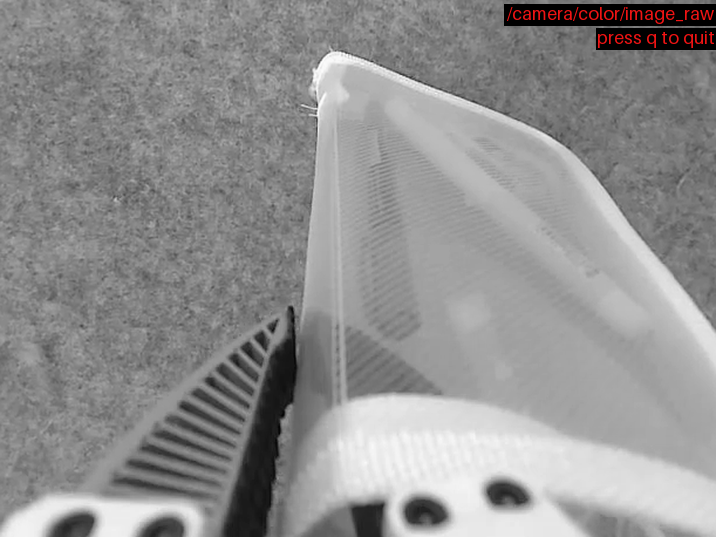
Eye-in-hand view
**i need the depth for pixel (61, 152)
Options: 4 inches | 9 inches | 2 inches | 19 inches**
9 inches

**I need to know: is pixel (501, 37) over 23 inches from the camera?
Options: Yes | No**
No

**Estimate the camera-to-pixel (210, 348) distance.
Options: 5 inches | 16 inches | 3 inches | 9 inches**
9 inches

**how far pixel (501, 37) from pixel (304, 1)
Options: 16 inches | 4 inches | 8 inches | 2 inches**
4 inches

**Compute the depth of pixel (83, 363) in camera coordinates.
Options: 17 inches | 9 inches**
9 inches

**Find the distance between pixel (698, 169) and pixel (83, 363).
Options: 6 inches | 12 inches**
12 inches

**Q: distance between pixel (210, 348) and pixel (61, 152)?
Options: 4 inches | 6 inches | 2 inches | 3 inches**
4 inches

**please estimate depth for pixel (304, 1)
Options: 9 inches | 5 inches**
9 inches

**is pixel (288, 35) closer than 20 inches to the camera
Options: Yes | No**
Yes

